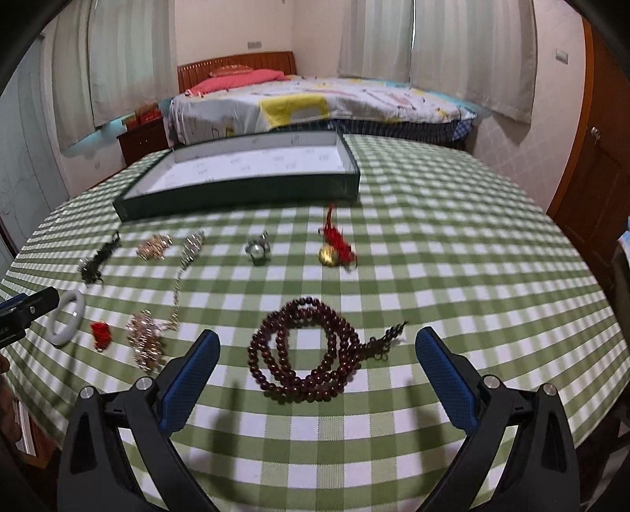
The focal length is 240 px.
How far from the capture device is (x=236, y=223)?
0.239m

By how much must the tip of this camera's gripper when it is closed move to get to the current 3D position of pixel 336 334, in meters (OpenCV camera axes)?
(0.011, 0.009, 0.022)

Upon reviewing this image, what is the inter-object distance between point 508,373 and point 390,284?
11.9 cm

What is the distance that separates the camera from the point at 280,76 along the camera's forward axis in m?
1.774

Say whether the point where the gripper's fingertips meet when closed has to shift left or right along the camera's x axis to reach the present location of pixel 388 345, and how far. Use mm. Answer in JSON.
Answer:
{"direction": "right", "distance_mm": 44}

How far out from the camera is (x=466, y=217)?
253 mm

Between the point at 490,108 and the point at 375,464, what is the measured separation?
69.84 inches

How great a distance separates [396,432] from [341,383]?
0.146ft

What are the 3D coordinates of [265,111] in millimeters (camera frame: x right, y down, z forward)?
(-137, -402, 530)

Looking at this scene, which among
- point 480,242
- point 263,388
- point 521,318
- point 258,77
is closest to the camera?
point 263,388

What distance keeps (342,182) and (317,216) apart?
0.154ft

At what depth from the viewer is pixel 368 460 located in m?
0.094

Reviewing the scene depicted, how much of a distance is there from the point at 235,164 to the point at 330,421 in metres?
0.378

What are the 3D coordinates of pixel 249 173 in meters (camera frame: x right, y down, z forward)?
(-0.100, -0.134, 0.328)

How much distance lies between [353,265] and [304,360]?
0.090 meters

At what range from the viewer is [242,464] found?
0.300 feet

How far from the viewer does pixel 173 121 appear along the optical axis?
1.644 meters

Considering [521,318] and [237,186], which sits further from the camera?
[237,186]

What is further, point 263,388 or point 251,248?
point 251,248

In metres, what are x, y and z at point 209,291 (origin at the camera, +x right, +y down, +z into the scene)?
(-0.086, 0.021, 0.177)

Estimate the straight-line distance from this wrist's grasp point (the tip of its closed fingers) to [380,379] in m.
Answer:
0.048

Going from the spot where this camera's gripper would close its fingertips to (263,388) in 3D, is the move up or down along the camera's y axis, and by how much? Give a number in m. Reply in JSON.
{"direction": "down", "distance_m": 0.035}

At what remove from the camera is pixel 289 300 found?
17.2 cm

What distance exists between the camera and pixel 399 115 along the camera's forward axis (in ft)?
2.646

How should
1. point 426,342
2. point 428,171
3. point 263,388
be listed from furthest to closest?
point 428,171
point 263,388
point 426,342

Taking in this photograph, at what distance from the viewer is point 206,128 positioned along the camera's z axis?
0.906 metres

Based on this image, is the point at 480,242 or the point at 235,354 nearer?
the point at 235,354
